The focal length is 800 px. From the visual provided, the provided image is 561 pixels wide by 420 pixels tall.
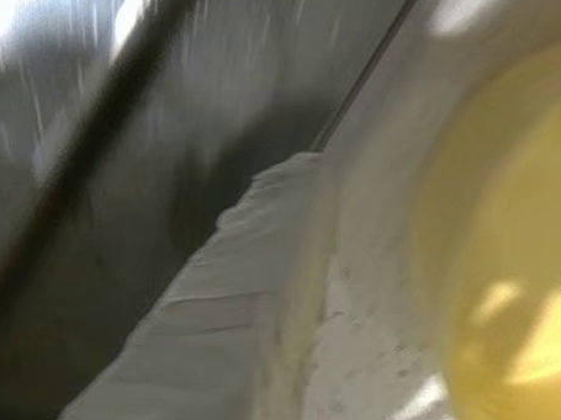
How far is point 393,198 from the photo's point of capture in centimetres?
20.4

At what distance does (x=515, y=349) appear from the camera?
207mm

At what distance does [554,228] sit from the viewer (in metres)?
0.202

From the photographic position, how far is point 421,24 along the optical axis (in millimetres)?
196

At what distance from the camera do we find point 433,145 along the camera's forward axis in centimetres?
20.0

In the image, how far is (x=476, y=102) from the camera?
19.6cm
